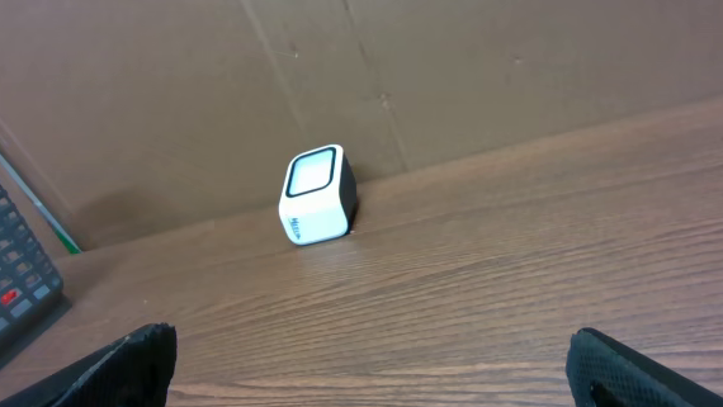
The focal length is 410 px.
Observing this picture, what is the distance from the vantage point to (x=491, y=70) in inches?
21.38

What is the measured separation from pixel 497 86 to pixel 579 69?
0.334ft

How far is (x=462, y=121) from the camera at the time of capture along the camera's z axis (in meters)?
0.589

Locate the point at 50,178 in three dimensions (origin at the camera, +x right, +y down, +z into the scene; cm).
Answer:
(-65.2, -5.4, 87.4)

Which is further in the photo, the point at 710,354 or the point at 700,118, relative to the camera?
the point at 700,118

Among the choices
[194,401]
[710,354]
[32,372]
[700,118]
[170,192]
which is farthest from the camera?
[170,192]

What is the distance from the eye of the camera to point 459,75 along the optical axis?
557 millimetres

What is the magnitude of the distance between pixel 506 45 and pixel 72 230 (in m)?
0.976

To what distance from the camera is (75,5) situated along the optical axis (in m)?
0.651

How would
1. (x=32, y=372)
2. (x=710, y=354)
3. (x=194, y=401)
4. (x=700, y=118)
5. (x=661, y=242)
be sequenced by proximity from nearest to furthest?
(x=710, y=354) → (x=661, y=242) → (x=194, y=401) → (x=700, y=118) → (x=32, y=372)

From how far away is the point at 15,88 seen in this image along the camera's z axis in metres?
0.770

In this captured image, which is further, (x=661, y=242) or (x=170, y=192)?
(x=170, y=192)

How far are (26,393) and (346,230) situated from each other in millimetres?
476

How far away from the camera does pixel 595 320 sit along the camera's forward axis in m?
0.290

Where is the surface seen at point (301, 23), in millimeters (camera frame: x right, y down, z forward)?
(-84, -253, 575)

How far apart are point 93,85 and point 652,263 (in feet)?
2.776

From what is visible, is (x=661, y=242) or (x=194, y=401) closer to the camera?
(x=661, y=242)

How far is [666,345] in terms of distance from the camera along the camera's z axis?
254 millimetres

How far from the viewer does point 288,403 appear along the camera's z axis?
335 mm

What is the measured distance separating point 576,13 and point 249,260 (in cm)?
53.2

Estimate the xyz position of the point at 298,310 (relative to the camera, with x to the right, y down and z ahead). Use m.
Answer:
(-0.066, 0.112, 0.439)

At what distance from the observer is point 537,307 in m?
0.321

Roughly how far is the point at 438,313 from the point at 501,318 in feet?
0.181
